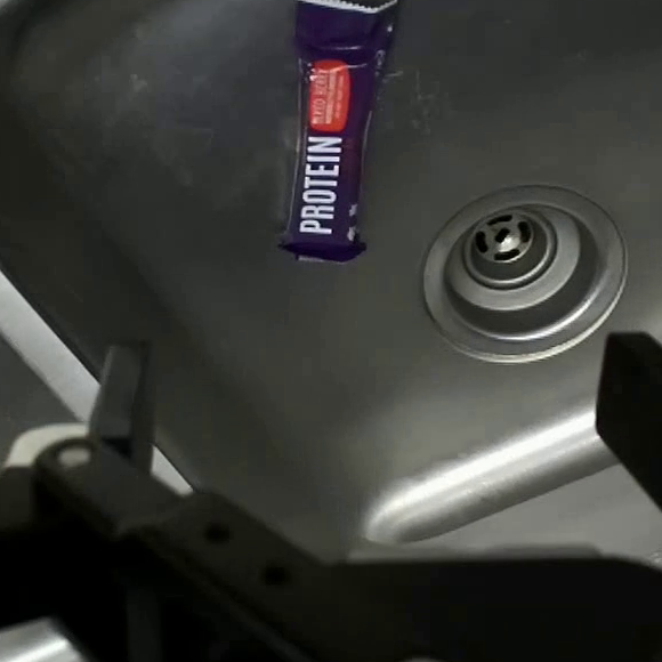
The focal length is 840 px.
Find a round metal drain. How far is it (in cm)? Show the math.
Location: (527, 257)
Edge pixels: (427, 305), (621, 241)
Span in the image = √((621 - 427)² + (305 - 241)²) = 204 px
True span ≈ 10.9 cm
Distance = focal length × true span / span in the image = 840 × 10.9 / 204 = 44.9 cm
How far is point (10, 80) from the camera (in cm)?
41.3
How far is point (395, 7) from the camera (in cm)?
40.6
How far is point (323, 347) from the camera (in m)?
0.500
